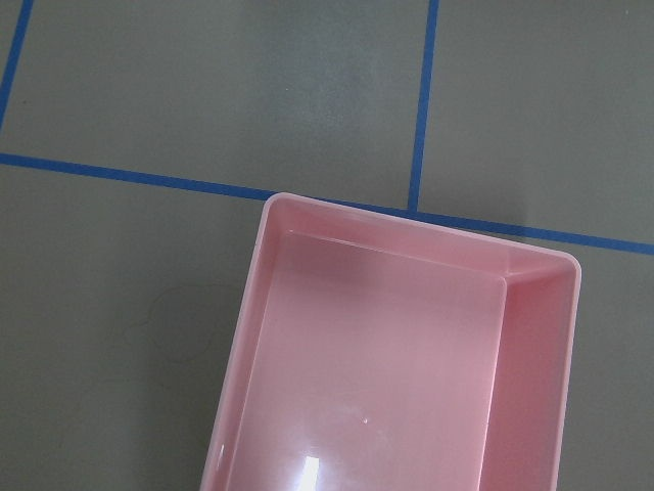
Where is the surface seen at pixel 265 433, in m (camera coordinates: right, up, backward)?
(-0.057, -0.170, -0.424)

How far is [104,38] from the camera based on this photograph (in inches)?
18.36

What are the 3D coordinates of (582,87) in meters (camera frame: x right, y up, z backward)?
(0.268, 0.165, -0.497)

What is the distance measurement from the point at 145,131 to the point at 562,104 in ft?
1.390

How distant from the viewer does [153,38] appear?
18.50 inches

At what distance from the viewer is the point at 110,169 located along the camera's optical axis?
0.449 m

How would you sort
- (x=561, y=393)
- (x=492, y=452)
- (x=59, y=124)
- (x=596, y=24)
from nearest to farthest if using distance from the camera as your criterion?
(x=561, y=393) → (x=492, y=452) → (x=59, y=124) → (x=596, y=24)

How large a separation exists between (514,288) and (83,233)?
0.406 metres

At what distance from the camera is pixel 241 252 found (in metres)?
0.447

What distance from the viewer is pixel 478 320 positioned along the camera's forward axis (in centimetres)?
45.2

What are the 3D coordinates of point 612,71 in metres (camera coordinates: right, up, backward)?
(0.303, 0.184, -0.502)

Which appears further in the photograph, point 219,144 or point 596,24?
point 596,24

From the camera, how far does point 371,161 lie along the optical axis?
0.468 metres

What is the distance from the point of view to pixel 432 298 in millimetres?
452

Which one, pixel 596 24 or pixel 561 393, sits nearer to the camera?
pixel 561 393

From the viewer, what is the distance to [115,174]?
0.449 meters

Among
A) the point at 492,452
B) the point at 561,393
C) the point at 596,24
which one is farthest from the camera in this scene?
the point at 596,24

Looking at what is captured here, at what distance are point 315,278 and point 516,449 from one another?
8.80 inches

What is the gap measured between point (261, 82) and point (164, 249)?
18.9cm

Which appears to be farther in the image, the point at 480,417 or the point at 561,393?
the point at 480,417

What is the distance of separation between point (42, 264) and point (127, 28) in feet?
0.802

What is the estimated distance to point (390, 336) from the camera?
44.4 centimetres

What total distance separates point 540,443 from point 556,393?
0.042m
